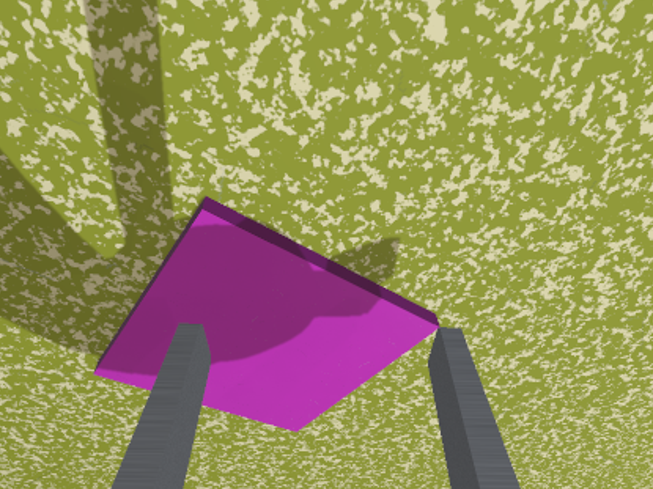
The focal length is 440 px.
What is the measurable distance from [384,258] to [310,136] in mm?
53

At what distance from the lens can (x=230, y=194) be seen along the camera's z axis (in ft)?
0.436

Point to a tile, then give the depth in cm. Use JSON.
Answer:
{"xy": [265, 321], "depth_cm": 16.1}

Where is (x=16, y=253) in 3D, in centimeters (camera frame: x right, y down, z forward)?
(-10.0, 0.3, 14.3)

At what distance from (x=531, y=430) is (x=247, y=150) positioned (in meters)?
0.228

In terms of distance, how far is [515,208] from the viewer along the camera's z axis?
0.142m

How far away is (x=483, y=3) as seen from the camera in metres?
0.104

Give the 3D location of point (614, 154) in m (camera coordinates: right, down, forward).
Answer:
(0.085, -0.026, 0.132)

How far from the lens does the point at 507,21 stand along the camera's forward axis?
107mm

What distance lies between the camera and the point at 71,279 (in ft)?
0.497

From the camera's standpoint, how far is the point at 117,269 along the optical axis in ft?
0.492

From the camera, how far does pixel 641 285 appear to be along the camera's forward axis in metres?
0.170

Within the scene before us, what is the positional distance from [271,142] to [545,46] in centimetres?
7.3

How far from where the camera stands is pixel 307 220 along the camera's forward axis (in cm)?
14.1
